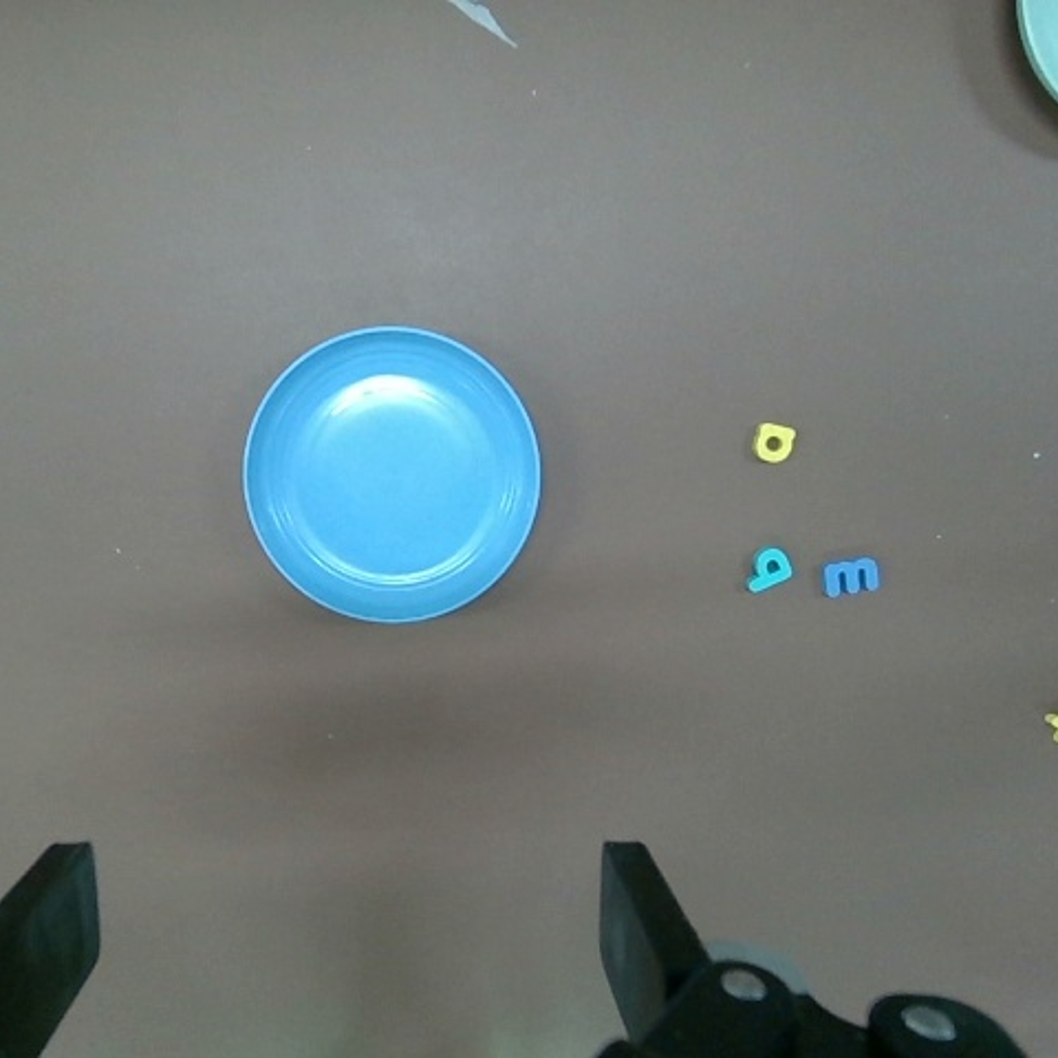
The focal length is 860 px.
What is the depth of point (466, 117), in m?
0.556
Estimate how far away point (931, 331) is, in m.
0.572
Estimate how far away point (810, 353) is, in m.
0.576
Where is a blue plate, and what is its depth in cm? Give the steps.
Pixel: (393, 474)
Endpoints: (243, 474), (541, 474)
Size in the image = 541 - 243 = 298 px
Actual size ≈ 19.9 cm
Depth = focal length * actual size / size in the image = 860 * 19.9 / 298 = 57.4 cm
